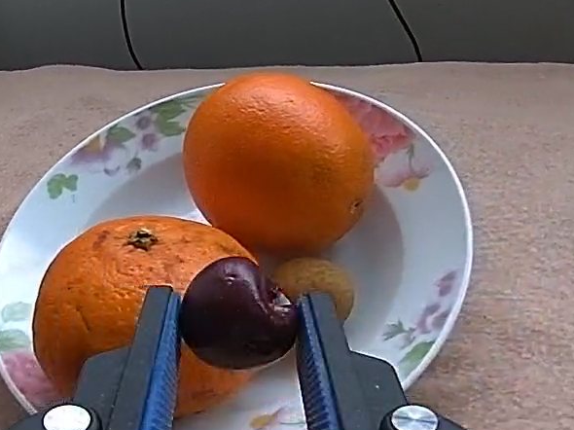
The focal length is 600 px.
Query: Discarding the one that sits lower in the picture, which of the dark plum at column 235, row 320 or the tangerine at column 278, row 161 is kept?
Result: the tangerine
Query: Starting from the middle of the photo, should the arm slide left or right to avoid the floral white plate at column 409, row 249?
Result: left
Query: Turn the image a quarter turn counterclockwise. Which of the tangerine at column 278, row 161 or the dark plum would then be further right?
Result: the dark plum
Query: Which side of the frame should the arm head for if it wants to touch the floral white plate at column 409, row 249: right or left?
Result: right
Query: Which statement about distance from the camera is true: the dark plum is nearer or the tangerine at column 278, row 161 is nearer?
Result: the dark plum is nearer
